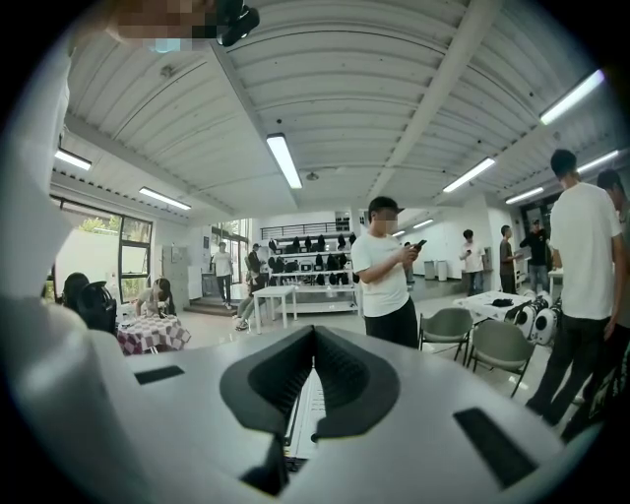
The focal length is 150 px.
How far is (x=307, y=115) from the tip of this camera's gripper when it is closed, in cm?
212.9

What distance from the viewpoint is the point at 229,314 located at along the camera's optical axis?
3.16 m

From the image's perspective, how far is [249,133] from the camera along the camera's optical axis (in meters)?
1.54

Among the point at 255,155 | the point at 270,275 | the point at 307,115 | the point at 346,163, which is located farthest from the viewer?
the point at 270,275

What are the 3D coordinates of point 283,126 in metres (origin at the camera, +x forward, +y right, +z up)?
(1.540, -0.421, 1.593)

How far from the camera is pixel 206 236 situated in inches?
175.82

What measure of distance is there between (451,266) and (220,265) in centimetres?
719.3

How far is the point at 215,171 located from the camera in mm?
2192

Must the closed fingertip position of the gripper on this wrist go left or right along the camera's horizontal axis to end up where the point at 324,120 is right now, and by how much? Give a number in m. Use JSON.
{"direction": "right", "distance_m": 0.111}

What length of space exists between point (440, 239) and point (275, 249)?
5663 millimetres

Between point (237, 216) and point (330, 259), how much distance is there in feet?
9.71

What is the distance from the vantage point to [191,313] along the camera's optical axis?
10.379 feet

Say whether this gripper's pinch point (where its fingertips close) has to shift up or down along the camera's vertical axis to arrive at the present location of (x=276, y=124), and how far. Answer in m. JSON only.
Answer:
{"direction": "up", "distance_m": 1.647}

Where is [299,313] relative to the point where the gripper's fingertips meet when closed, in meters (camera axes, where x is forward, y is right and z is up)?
(3.381, -0.395, -1.486)

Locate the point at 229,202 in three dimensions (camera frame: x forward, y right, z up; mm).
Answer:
(3447, -2245, 1278)

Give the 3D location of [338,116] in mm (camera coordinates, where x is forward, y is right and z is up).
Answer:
(1437, 270, 1650)

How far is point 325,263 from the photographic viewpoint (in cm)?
344.3

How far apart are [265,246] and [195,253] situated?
270.2cm

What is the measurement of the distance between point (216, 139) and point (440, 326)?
3.35m

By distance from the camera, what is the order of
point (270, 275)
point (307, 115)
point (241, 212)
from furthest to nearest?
point (241, 212) → point (270, 275) → point (307, 115)

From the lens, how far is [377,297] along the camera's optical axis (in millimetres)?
1000

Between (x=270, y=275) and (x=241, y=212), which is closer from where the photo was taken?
(x=270, y=275)

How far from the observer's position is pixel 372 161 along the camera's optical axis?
2.33 meters

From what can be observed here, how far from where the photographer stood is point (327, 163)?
2.41m

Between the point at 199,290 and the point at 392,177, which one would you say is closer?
the point at 392,177

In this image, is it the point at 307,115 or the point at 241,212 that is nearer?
the point at 307,115

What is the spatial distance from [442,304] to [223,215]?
631.7 cm
